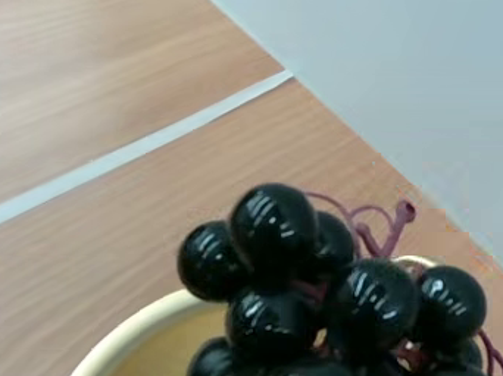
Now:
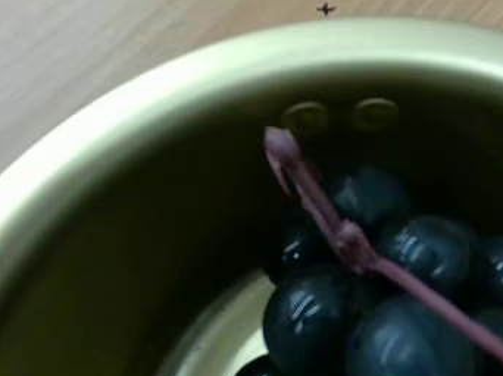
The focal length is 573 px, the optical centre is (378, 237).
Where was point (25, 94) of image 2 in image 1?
[81, 282]
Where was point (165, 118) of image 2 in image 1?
[190, 307]
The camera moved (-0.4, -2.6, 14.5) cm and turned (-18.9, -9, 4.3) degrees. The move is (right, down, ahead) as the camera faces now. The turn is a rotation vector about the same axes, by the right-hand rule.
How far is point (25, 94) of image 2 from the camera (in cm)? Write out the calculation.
Same point in image 1: (81, 282)
Lens distortion: small
Corrected for the turn = (81, 282) rotated by (18.9, 9, -4.3) degrees = (180, 111)
Disparity in x = 180 − 25 = 155 px
Pixels from centre = 180 − 378 = -198 px
Depth = (focal length × move right − pixels from centre × move ahead) / disparity = (573 × (-0.4) − (-198) × 14.5) / 155 = (-229.2 − (-2871)) / 155 = 2641.8 / 155 = 17.0 cm
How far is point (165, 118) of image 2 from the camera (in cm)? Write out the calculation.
Same point in image 1: (190, 307)
Lens distortion: small
Corrected for the turn = (190, 307) rotated by (18.9, 9, -4.3) degrees = (283, 127)
Disparity in x = 283 − 165 = 118 px
Pixels from centre = 283 − 378 = -95 px
Depth = (focal length × move right − pixels from centre × move ahead) / disparity = (573 × (-0.4) − (-95) × 14.5) / 118 = (-229.2 − (-1377.5)) / 118 = 1148.3 / 118 = 9.7 cm
